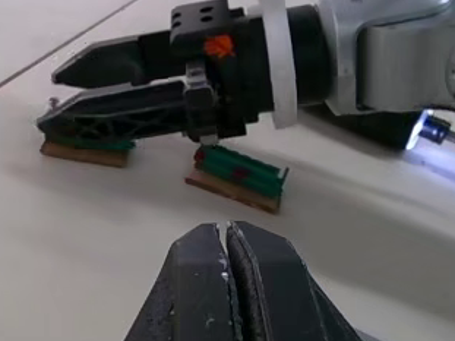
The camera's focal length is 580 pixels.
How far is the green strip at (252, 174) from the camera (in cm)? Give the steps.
Real size ≈ 4.5 cm
Edges: (199, 155), (283, 185)
Apparent size = √((283 − 199)² + (185 − 155)²) = 89 px
Distance from the camera = focal length × real size / apparent size = 580 × 4.5 / 89 = 29.3 cm
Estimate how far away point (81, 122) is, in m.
0.281
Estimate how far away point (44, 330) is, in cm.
21.2
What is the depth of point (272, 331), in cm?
6.6
